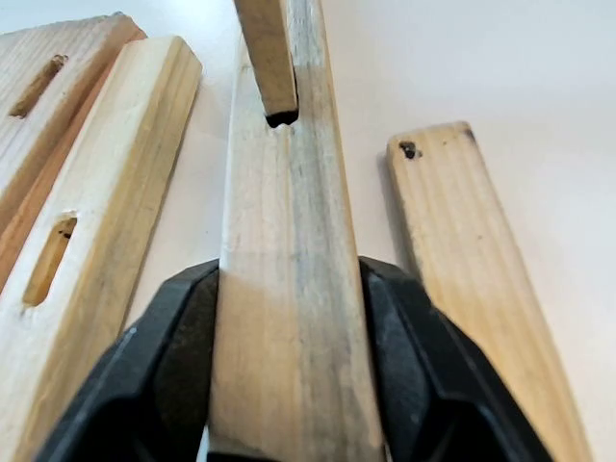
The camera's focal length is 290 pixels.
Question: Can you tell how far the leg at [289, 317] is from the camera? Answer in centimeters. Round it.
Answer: Maybe 8 centimeters.

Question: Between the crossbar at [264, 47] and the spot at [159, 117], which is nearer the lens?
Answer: The closer one is the crossbar at [264, 47].

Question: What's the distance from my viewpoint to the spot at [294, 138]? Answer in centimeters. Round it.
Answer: Maybe 10 centimeters.

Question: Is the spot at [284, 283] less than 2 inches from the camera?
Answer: no

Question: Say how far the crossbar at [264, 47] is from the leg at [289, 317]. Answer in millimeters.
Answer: They're about 76 millimeters apart.

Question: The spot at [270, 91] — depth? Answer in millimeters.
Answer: Looks like 98 millimeters.

